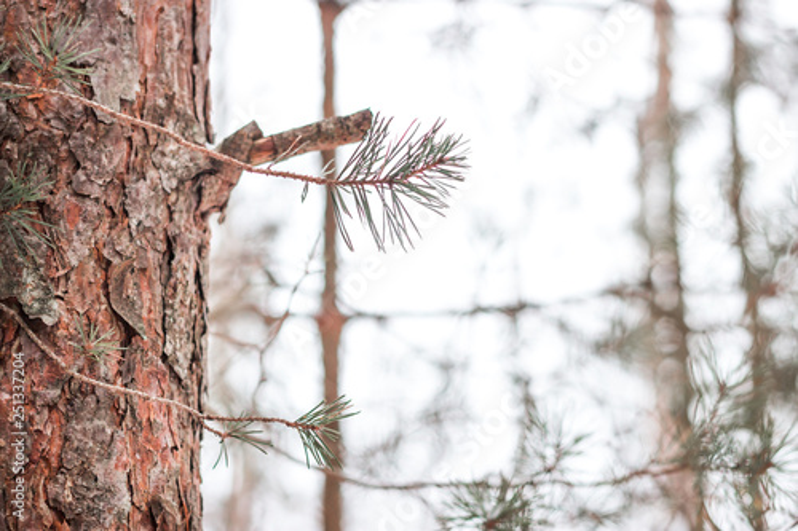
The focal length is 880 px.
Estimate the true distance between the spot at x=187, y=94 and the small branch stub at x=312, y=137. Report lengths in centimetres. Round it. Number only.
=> 13
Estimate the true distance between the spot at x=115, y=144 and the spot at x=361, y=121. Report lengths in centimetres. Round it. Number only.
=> 18
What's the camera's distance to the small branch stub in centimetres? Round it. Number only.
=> 66
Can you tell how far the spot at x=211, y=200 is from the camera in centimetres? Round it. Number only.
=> 73
